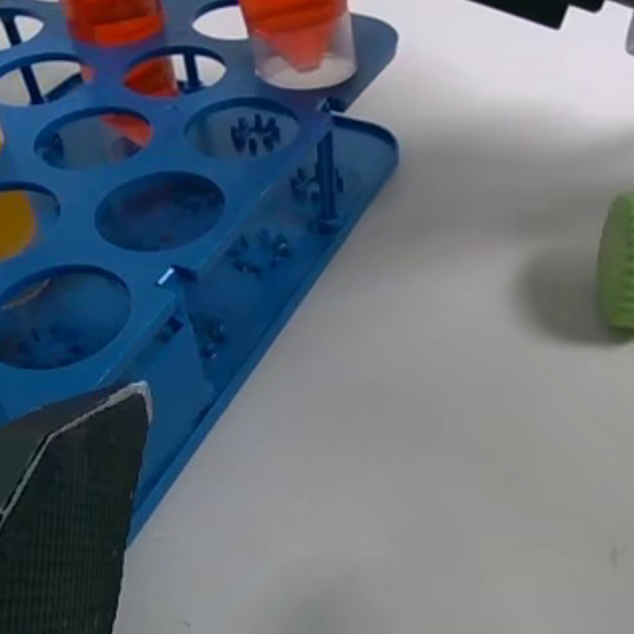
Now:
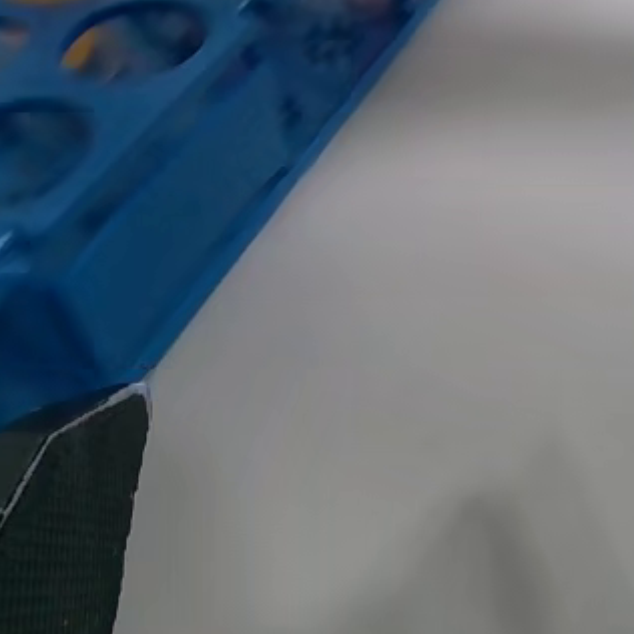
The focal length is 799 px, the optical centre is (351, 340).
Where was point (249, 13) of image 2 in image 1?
[177, 279]
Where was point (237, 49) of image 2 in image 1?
[164, 322]
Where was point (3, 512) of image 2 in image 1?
on the gripper
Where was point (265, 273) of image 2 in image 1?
[192, 520]
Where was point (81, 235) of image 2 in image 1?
out of view
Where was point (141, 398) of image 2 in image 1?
on the gripper
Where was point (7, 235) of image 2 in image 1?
out of view
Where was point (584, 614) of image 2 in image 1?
out of view
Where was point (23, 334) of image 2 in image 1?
out of view
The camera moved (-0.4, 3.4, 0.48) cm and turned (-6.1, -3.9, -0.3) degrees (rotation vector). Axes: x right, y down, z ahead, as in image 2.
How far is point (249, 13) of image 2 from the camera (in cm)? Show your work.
In image 1: (177, 279)
Lens distortion: small
Corrected for the turn = (177, 279) rotated by (6.1, 3.9, 0.3) degrees = (232, 193)
Disparity in y = 193 - 13 = 180 px
Pixels from centre = 193 - 340 = -147 px
Depth = (focal length * move down - pixels from centre * move ahead) / disparity = (799 * 3.4 - (-147) * 0.48) / 180 = (2716.6 - (-70.56)) / 180 = 2787.16 / 180 = 15.5 cm
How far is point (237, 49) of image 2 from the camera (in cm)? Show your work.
In image 1: (164, 322)
Lens distortion: small
Corrected for the turn = (164, 322) rotated by (6.1, 3.9, 0.3) degrees = (220, 236)
Disparity in y = 236 - 49 = 187 px
Pixels from centre = 236 - 340 = -104 px
Depth = (focal length * move down - pixels from centre * move ahead) / disparity = (799 * 3.4 - (-104) * 0.48) / 187 = (2716.6 - (-49.92)) / 187 = 2766.52 / 187 = 14.8 cm
